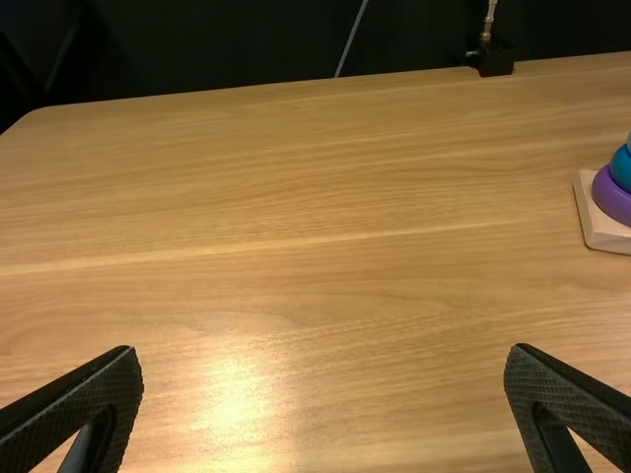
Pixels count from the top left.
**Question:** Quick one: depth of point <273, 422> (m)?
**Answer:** Around 0.208m.

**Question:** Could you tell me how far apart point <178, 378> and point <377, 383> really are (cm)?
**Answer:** About 11.8cm apart.

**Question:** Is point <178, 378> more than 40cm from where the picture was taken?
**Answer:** no

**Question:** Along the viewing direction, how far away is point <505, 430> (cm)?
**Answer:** The camera is 19.6cm from point <505, 430>.

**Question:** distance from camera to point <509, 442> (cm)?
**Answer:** Estimated at 19.2cm.

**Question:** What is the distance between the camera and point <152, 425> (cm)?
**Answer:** It's roughly 21.2cm from the lens.

